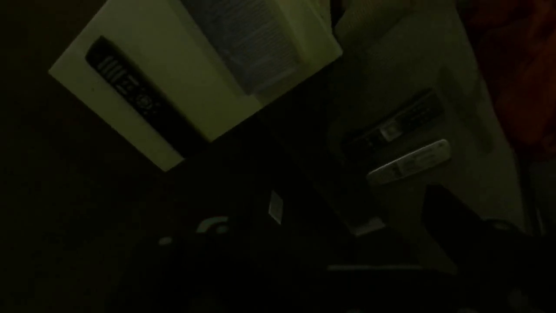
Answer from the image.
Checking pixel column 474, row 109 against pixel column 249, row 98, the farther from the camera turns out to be pixel column 474, row 109.
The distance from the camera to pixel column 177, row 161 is 62.1 centimeters.
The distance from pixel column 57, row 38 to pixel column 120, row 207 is 33.9 centimeters.
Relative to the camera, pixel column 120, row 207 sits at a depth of 61.9 centimeters.
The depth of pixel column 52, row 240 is 52.3 centimeters.
